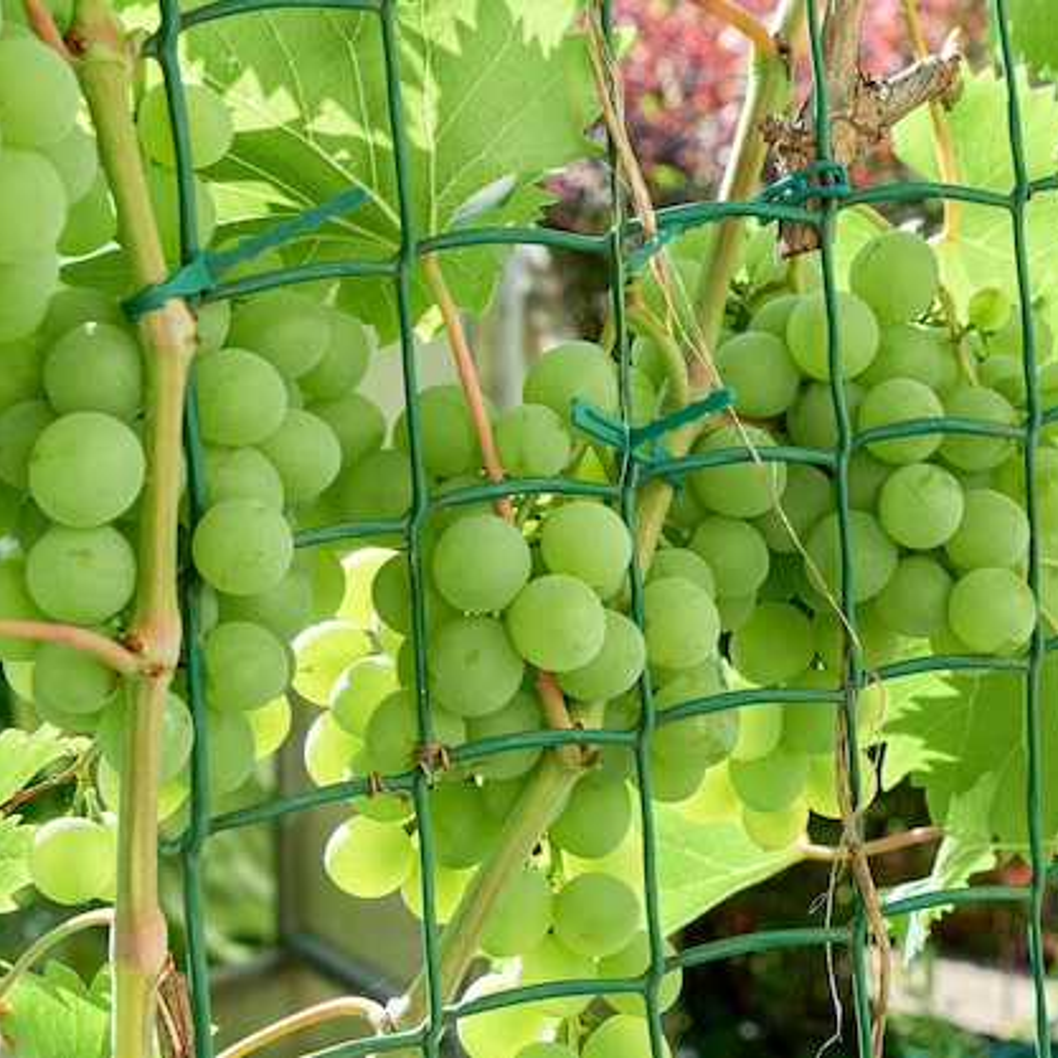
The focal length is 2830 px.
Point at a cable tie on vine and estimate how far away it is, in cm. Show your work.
Pixel: (237, 254)
Opposite edges: (125, 310), (366, 191)
Size in the image = √((366 − 125)² + (310 − 191)²) = 269 px
Physical size ≈ 5.0 cm
Depth = focal length × physical size ÷ size in the image = 2830 × 5.0 ÷ 269 = 52.6 cm
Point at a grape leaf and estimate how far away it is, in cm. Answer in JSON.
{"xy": [998, 757], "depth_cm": 73.0}
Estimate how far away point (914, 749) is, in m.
0.737
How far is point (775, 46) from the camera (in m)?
0.630
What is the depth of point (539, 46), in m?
0.587
